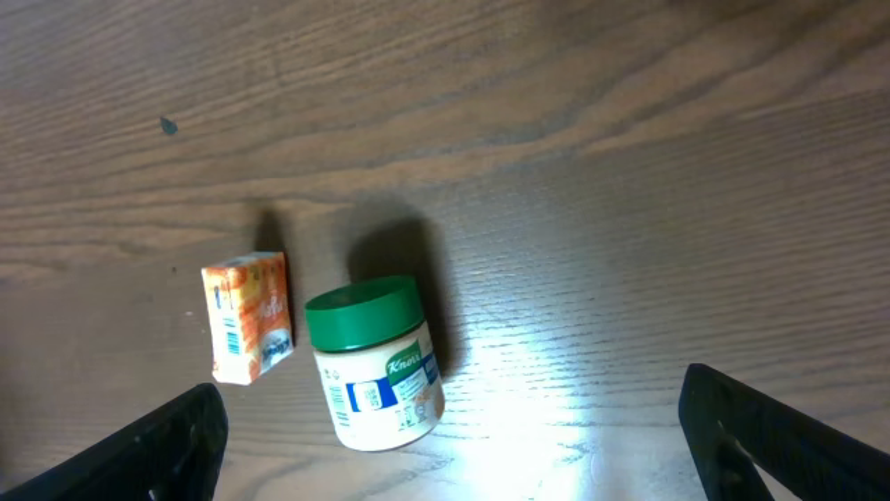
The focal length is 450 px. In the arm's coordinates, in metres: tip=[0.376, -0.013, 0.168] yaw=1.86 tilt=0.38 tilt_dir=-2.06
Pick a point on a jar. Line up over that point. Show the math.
Jar: pixel (366, 320)
Where the gripper would land: (525, 261)
Gap right in the image: about -0.073 m
Gap up in the image: about -0.025 m
Image right, in the arm's axes = (cos(yaw), sin(yaw)) = (cos(1.86), sin(1.86)) = (-0.285, 0.958)
Image up, in the arm's axes = (-sin(yaw), cos(yaw)) = (-0.958, -0.285)
Move = gap right * image right + gap up * image up = -0.073 * (-0.285, 0.958) + (-0.025) * (-0.958, -0.285) = (0.045, -0.063) m
New position = tip + move = (0.376, -0.013) + (0.045, -0.063) = (0.421, -0.076) m
Length of the move = sqrt(0.045^2 + (-0.063)^2) = 0.077 m
Lined up before moving (within 0.02 m)? 0.077 >= 0.02, so no
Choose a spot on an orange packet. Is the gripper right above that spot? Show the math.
Orange packet: pixel (245, 283)
Where the gripper would land: (525, 261)
Gap right in the image: about -0.165 m
Gap up in the image: about -0.017 m
Image right, in the arm's axes = (cos(yaw), sin(yaw)) = (cos(1.86), sin(1.86)) = (-0.285, 0.958)
Image up, in the arm's axes = (-sin(yaw), cos(yaw)) = (-0.958, -0.285)
Move = gap right * image right + gap up * image up = -0.165 * (-0.285, 0.958) + (-0.017) * (-0.958, -0.285) = (0.063, -0.153) m
New position = tip + move = (0.376, -0.013) + (0.063, -0.153) = (0.439, -0.166) m
Length of the move = sqrt(0.063^2 + (-0.153)^2) = 0.165 m
Lined up (within 0.02 m)? 0.165 >= 0.02, so no
